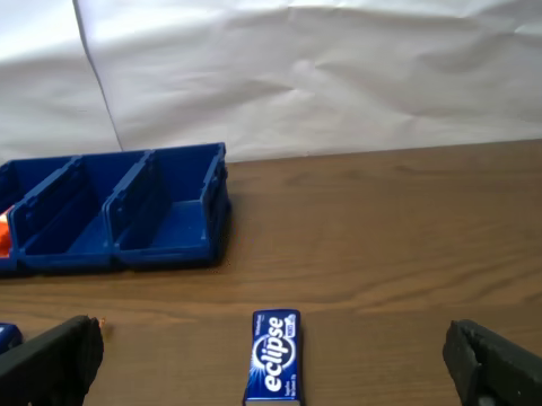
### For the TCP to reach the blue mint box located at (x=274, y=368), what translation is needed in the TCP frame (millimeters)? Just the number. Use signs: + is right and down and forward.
(-3, 146, 99)

